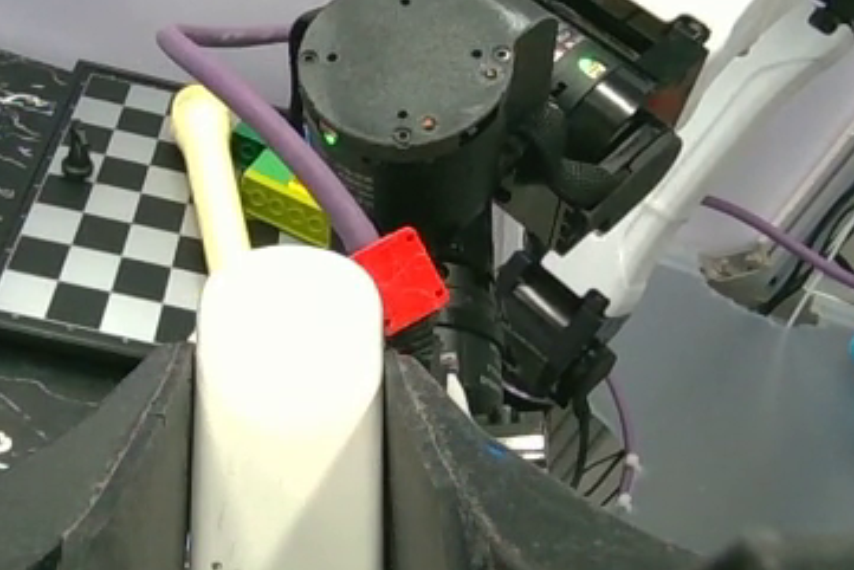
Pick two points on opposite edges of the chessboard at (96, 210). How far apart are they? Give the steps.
Actual size ~ 13.1 cm
Endpoints: (22, 193), (200, 234)
Size in the image = sqrt((200 - 22)**2 + (234 - 193)**2) = 183 px
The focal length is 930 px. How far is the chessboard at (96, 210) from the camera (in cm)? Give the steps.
Depth = focal length * actual size / size in the image = 930 * 13.1 / 183 = 66.6 cm
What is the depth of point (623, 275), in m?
0.515
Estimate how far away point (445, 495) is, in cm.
8.8
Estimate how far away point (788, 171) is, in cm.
79.0
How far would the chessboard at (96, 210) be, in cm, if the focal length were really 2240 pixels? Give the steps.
Depth = focal length * actual size / size in the image = 2240 * 13.1 / 183 = 160.3 cm
